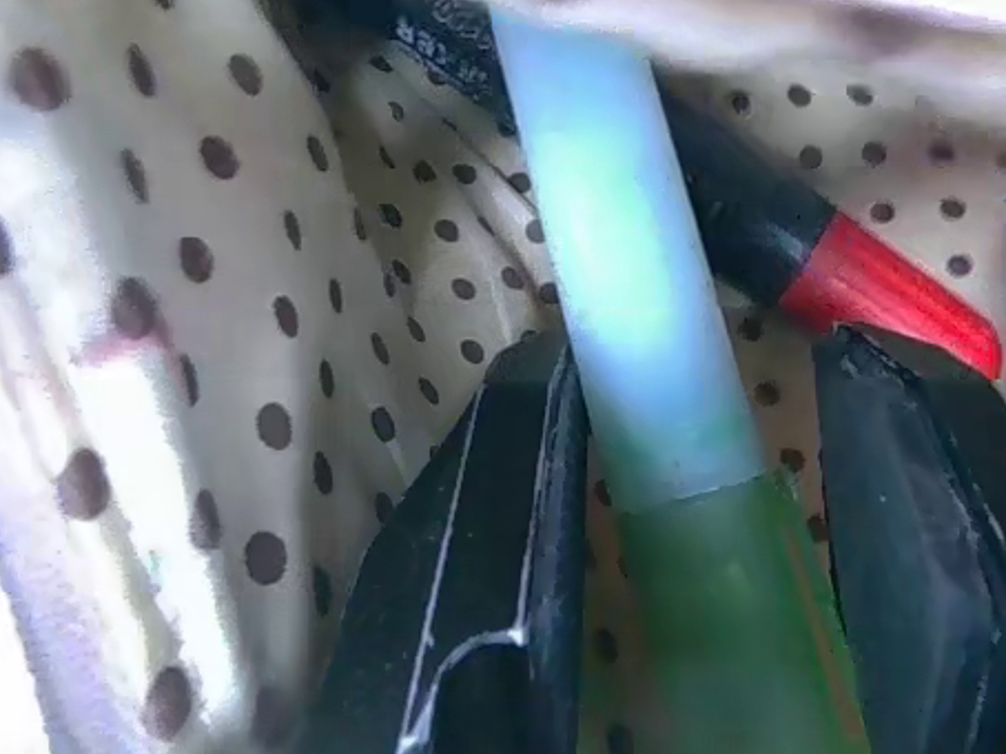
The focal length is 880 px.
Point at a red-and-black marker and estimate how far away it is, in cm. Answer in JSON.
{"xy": [778, 240], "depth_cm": 11.0}
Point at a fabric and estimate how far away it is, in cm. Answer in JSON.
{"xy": [238, 256], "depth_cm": 7.3}
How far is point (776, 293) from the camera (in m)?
0.111
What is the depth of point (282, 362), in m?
0.074
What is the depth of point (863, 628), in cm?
7.9
